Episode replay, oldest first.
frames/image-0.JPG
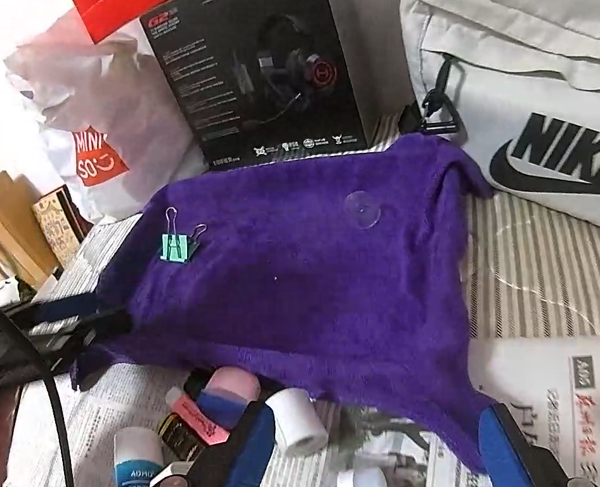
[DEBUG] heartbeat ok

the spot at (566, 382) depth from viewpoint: 16.8 centimeters.
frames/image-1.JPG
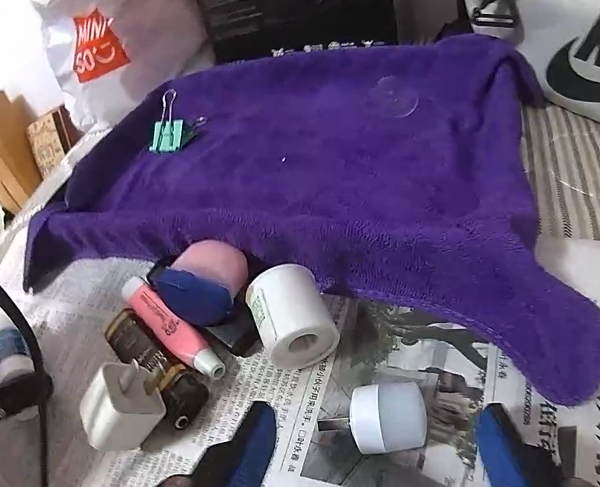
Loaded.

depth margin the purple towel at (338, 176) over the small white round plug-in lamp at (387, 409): 11.1 centimeters.
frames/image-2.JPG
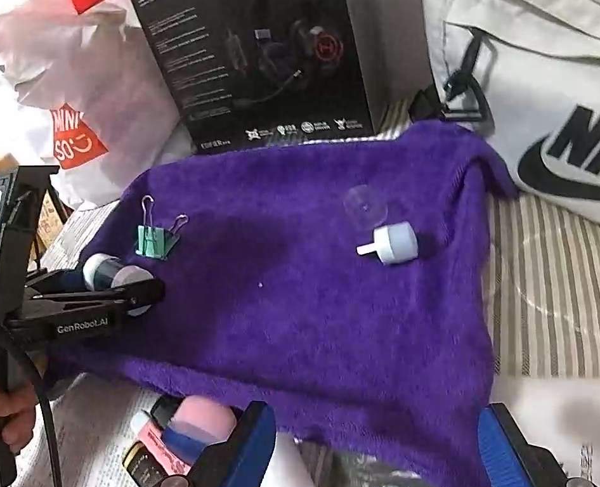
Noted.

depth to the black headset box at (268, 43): 32.8 centimeters.
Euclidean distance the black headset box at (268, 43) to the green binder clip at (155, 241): 20.2 centimeters.
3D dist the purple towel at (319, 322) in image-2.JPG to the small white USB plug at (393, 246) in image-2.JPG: 6.3 centimeters.
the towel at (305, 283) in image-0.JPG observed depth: 29.7 centimeters.
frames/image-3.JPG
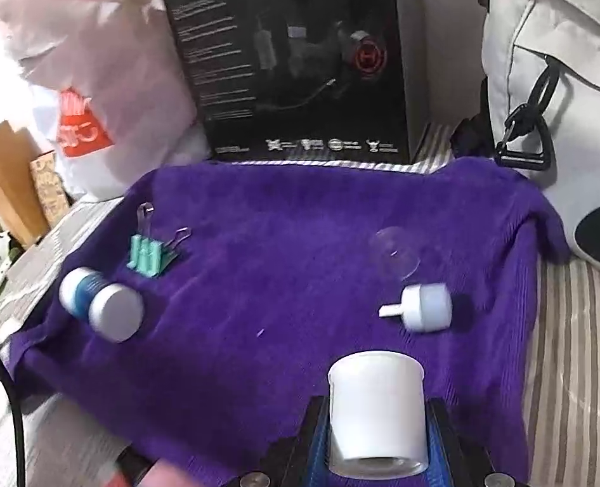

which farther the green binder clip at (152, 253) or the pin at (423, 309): The green binder clip.
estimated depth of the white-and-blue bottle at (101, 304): 23.0 centimeters.
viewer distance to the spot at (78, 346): 25.7 centimeters.
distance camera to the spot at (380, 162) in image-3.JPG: 33.3 centimeters.
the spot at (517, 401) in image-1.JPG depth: 11.4 centimeters.
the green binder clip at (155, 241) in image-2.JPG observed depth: 33.0 centimeters.
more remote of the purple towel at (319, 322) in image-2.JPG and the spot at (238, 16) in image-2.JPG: The spot at (238, 16) in image-2.JPG.
